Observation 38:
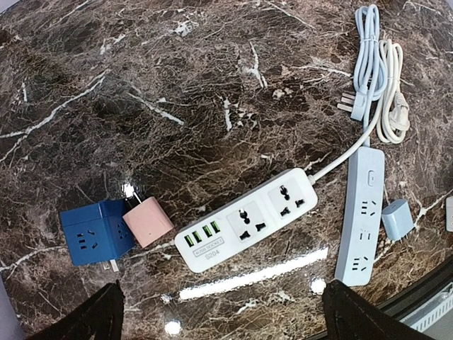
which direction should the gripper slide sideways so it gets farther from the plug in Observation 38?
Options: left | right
left
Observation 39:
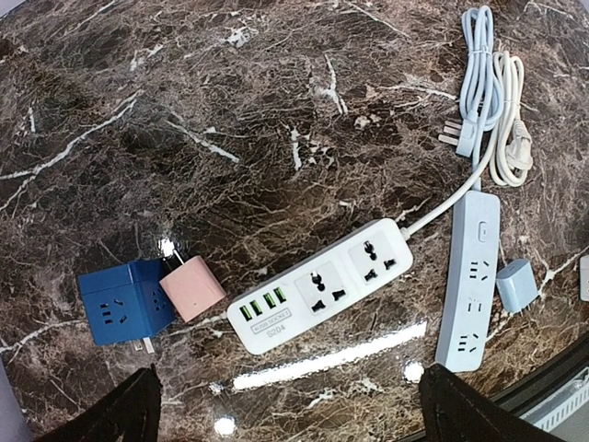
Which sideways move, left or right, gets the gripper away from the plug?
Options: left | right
left
